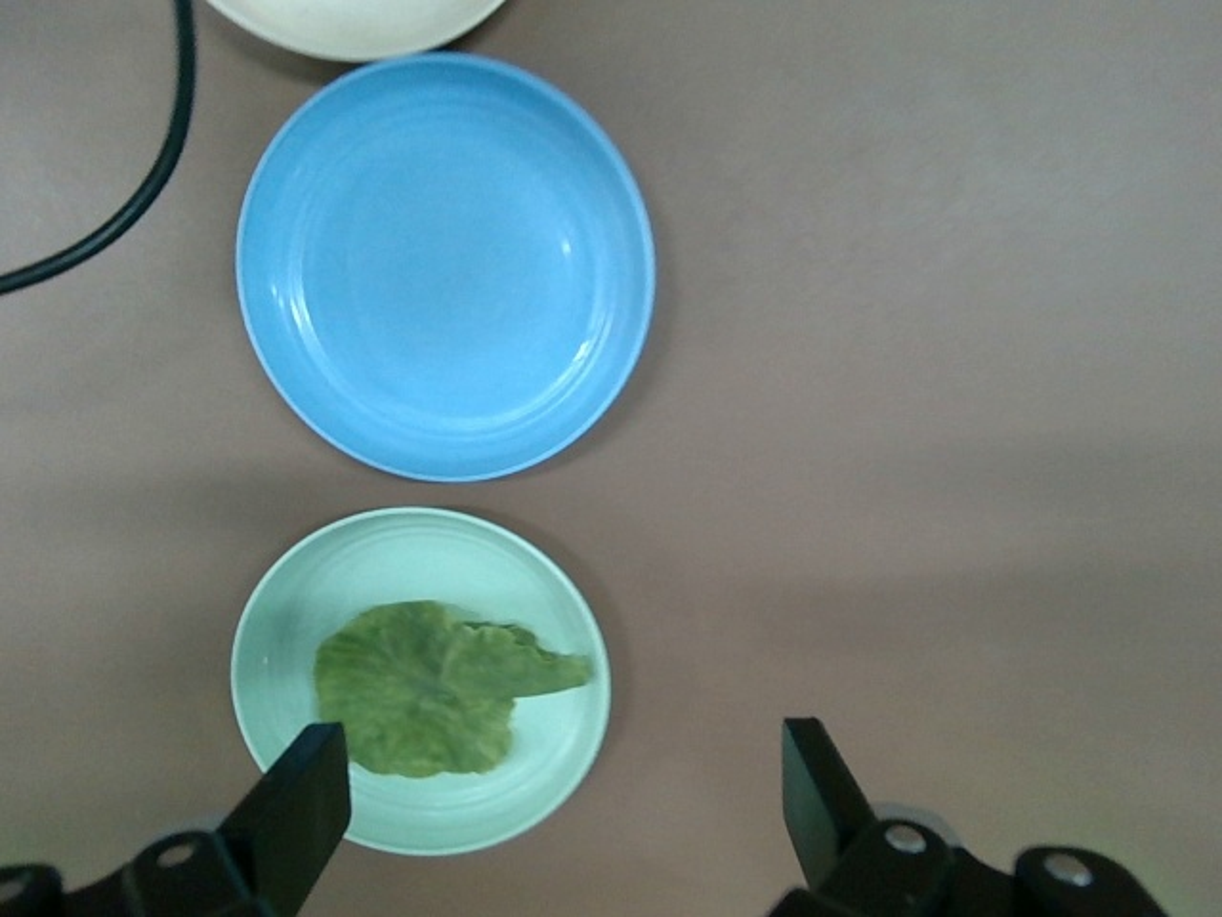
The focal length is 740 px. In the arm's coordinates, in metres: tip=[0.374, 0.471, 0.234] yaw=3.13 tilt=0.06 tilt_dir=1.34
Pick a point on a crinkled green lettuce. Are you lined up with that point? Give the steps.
Crinkled green lettuce: at (422, 682)
Spot straight below the gripper: (596, 497)
Offset right in the image: about -0.095 m
Offset up in the image: about -0.098 m
Image right, in the arm's axes = (cos(yaw), sin(yaw)) = (cos(3.13), sin(3.13)) = (-1.000, 0.012)
Image up, in the arm's axes = (-sin(yaw), cos(yaw)) = (-0.012, -1.000)
Move = offset right * image right + offset up * image up = -0.095 * (-1.000, 0.012) + (-0.098) * (-0.012, -1.000) = (0.096, 0.097) m
Target = tip + move = (0.374, 0.471) + (0.096, 0.097) = (0.470, 0.568) m
Length of the move = sqrt(0.096^2 + 0.097^2) = 0.136 m
Lined up (within 0.02 m)? 0.136 >= 0.02, so no
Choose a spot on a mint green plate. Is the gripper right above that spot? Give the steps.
Mint green plate: at (384, 554)
Spot straight below the gripper: (596, 497)
Offset right in the image: about -0.113 m
Offset up in the image: about -0.028 m
Image right, in the arm's axes = (cos(yaw), sin(yaw)) = (cos(3.13), sin(3.13)) = (-1.000, 0.012)
Image up, in the arm's axes = (-sin(yaw), cos(yaw)) = (-0.012, -1.000)
Move = offset right * image right + offset up * image up = -0.113 * (-1.000, 0.012) + (-0.028) * (-0.012, -1.000) = (0.113, 0.027) m
Target = tip + move = (0.374, 0.471) + (0.113, 0.027) = (0.487, 0.498) m
Length of the move = sqrt(0.113^2 + 0.027^2) = 0.116 m
Lined up (within 0.02 m)? 0.116 >= 0.02, so no
